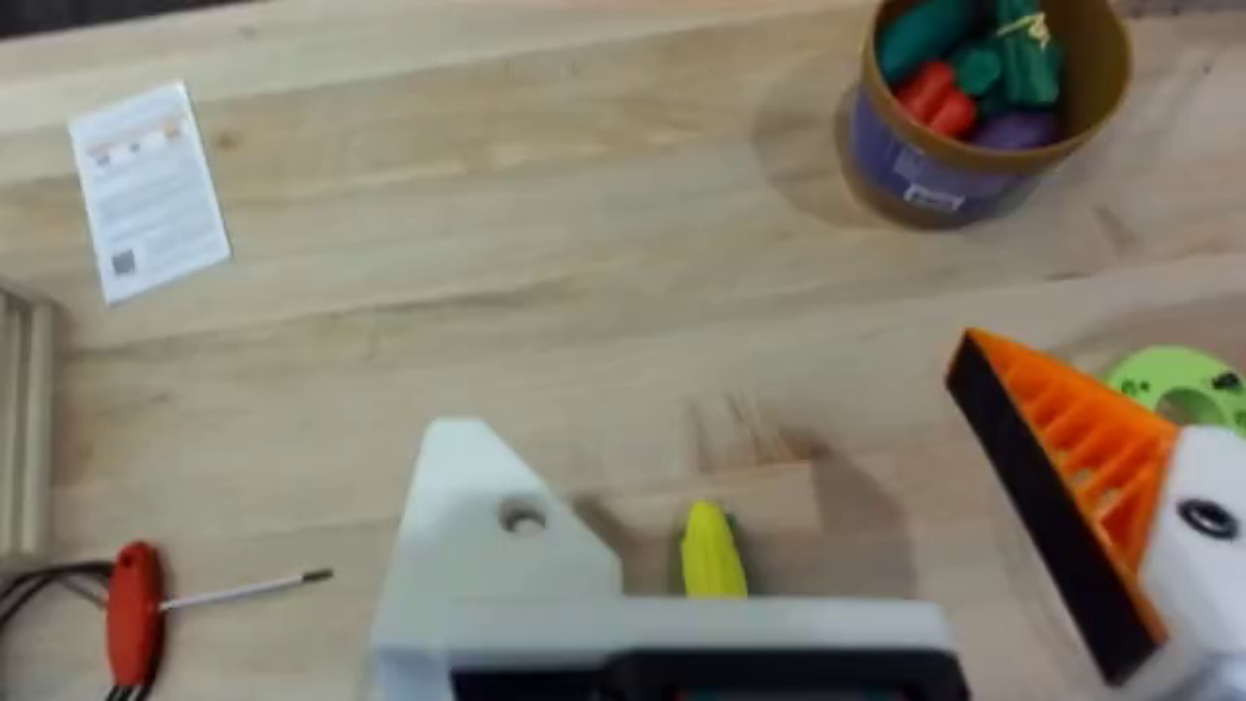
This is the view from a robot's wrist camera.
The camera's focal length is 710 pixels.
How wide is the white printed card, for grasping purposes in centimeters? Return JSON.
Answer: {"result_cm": 9.9}
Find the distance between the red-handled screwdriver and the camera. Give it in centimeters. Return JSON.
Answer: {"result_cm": 42.0}
